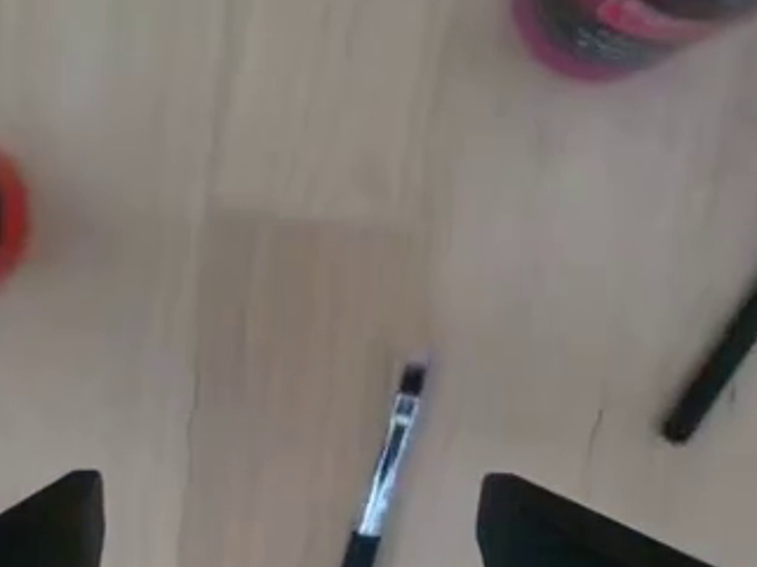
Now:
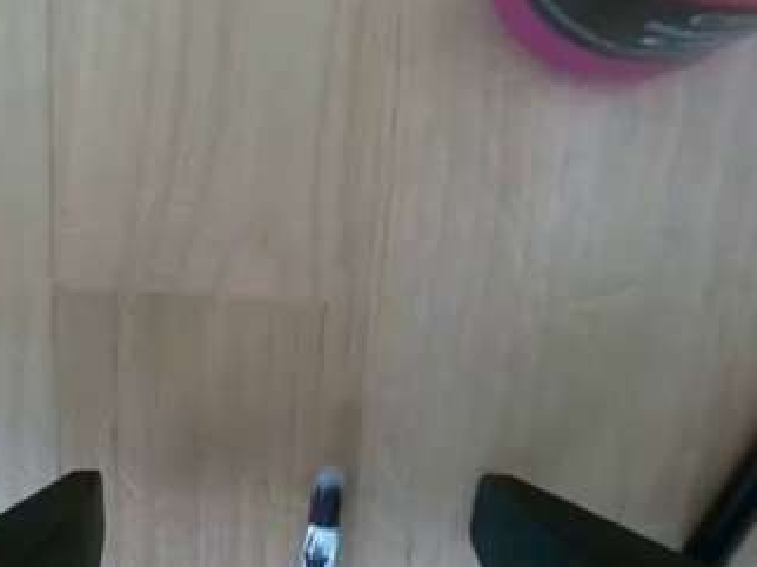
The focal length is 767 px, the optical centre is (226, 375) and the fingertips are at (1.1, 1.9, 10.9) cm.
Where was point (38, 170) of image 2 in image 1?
[208, 129]
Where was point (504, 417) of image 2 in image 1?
[536, 320]
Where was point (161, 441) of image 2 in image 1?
[280, 337]
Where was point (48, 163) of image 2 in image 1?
[213, 123]
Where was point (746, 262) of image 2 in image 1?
[700, 217]
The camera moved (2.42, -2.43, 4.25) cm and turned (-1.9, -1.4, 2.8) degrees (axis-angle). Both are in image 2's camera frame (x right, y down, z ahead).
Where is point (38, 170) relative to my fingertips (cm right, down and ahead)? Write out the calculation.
Same point in image 1: (208, 129)
Lens distortion: small
Without the rotation = (208, 129) rotated by (1.9, 1.4, -2.8) degrees = (214, 102)
Parallax in x = 214 - 38 = 176 px
Pixels from centre = 214 - 226 = -12 px
Depth = (focal length * move right - pixels from centre * move ahead) / parallax = (767 * 2.42 - (-12) * 4.25) / 176 = (1856.14 - (-51)) / 176 = 1907.14 / 176 = 10.8 cm
Right of the camera = (x - centre x) * depth / focal length = (38 - 226) * 10.8 / 767 = -2.6 cm
Down from the camera = (y - centre y) * depth / focal length = (170 - 375) * 10.8 / 767 = -2.9 cm
Offset = (right, down, depth) - fingertips = (-2.6, -2.9, 10.8) - (1.1, 1.9, 10.9) = (-3.7, -4.8, -0.1) cm
Is that point where the fingertips would close? no
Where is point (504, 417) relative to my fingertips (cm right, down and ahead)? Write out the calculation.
Same point in image 1: (536, 320)
Lens distortion: small
Without the rotation = (536, 320) rotated by (1.9, 1.4, -2.8) degrees = (555, 278)
Parallax in y = 278 - 417 = -139 px
Pixels from centre = 278 - 375 = -97 px
Depth = (focal length * move down - pixels from centre * move ahead) / parallax = (767 * (-2.43) - (-97) * 4.25) / (-139) = (-1863.81 - (-412.25)) / (-139) = -1451.56 / (-139) = 10.4 cm
Right of the camera = (x - centre x) * depth / focal length = (504 - 226) * 10.4 / 767 = 3.8 cm
Down from the camera = (y - centre y) * depth / focal length = (417 - 375) * 10.4 / 767 = 0.6 cm
Offset = (right, down, depth) - fingertips = (3.8, 0.6, 10.4) - (1.1, 1.9, 10.9) = (2.7, -1.3, -0.5) cm
Is that point where the fingertips would close? maybe
